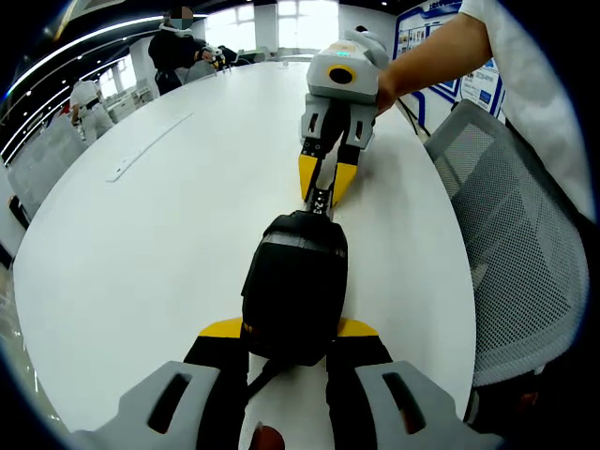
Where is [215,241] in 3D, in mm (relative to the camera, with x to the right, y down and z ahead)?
(-79, 13, 183)

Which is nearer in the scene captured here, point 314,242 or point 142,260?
point 314,242

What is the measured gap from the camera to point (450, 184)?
0.904 ft

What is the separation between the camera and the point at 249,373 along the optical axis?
0.370ft

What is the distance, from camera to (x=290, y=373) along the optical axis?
0.11m

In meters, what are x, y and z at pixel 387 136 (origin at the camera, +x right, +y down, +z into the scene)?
(0.183, -0.182, 0.335)

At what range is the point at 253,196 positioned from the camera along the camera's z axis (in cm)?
22.0

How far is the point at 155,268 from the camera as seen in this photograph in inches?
6.32

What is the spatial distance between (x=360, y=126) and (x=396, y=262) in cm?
15.1

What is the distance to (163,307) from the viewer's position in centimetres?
13.8

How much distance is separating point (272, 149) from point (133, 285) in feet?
0.85

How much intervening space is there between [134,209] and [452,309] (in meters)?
0.40

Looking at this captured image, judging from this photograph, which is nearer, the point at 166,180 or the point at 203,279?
the point at 203,279

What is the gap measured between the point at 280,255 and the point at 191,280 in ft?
0.41

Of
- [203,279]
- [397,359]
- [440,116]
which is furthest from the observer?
[440,116]

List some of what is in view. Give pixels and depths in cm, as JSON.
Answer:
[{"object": "table", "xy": [216, 131], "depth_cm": 33.6}]

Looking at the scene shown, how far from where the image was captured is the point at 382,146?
30.4 cm

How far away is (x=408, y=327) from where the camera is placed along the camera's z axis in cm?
13.2
